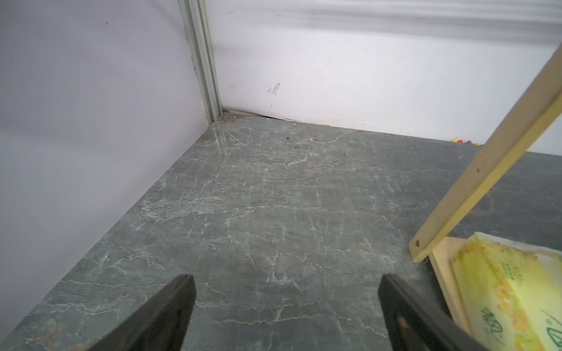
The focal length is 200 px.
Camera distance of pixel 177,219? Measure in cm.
25.2 cm.
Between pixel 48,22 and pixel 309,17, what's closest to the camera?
Pixel 48,22.
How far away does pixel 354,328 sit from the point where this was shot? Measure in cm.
17.2 cm.
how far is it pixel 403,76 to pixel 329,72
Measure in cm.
13.8 cm.
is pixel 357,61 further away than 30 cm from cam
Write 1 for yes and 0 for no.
1
